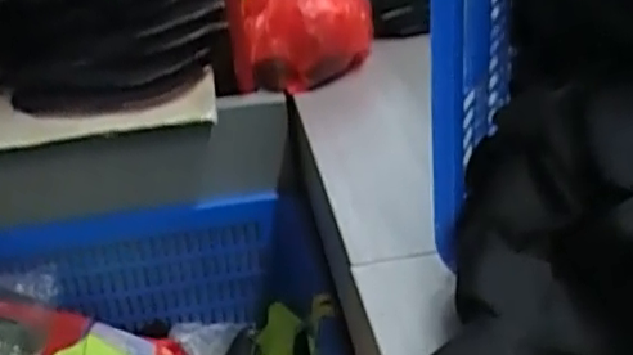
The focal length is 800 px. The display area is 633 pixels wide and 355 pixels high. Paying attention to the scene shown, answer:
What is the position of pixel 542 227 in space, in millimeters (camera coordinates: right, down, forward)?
(166, 36, 593)

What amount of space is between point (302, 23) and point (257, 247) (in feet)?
1.017

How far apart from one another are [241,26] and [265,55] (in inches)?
4.16

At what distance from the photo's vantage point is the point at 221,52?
1011mm

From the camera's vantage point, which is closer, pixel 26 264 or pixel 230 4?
pixel 230 4

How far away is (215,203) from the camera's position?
3.554 feet

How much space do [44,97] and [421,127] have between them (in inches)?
18.46

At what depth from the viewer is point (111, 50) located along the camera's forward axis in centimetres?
101.8

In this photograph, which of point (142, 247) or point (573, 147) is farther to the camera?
point (142, 247)

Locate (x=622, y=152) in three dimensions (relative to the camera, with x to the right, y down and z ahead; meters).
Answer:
(0.222, -0.018, 0.582)

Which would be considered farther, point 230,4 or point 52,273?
point 52,273

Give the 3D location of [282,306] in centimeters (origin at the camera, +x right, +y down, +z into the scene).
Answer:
(-4.7, 18.0, 112.3)

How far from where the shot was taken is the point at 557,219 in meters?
0.588

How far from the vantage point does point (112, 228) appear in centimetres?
107.1

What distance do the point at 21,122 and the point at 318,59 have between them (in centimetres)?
38.7

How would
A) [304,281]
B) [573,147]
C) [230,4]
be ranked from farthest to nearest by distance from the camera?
[304,281], [230,4], [573,147]

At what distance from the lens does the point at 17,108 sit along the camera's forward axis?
1013 millimetres

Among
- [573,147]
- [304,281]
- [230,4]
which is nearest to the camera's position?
[573,147]

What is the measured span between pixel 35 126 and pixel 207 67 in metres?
0.225

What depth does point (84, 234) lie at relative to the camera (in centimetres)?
107.7

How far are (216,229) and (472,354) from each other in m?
0.608

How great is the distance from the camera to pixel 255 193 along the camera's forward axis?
105.3 centimetres

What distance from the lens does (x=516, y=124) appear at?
2.052 ft
